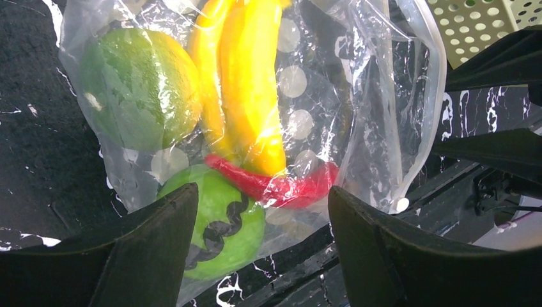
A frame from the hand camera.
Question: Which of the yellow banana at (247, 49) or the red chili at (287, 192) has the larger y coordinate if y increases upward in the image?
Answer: the yellow banana

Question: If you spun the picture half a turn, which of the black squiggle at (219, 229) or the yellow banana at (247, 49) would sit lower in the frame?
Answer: the yellow banana

